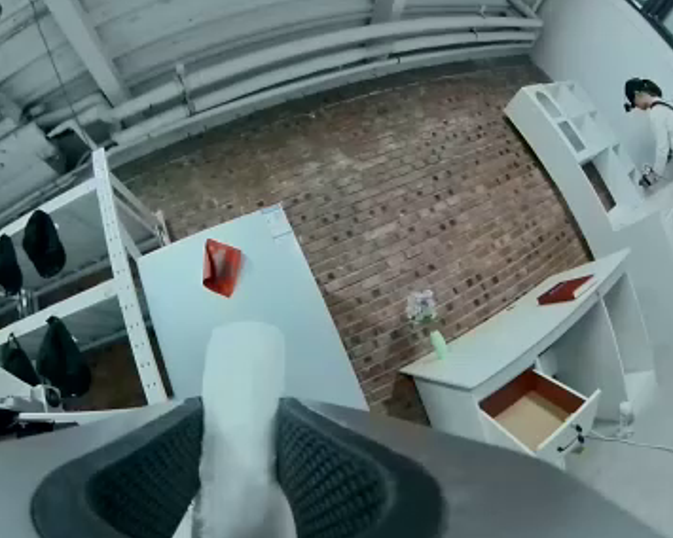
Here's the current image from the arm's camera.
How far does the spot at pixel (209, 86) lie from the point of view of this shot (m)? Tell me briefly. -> The spot at pixel (209, 86) lies at roughly 1.454 meters from the camera.
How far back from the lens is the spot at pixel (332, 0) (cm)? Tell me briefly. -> Looking through the camera, the spot at pixel (332, 0) is about 165.5 centimeters away.
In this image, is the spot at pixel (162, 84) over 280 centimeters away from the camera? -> No.
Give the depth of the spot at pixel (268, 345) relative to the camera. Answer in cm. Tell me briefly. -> The depth of the spot at pixel (268, 345) is 11.4 centimeters.
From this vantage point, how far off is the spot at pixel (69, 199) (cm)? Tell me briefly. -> The camera sees the spot at pixel (69, 199) at a depth of 74.1 centimeters.
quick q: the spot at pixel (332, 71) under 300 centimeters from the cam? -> Yes.
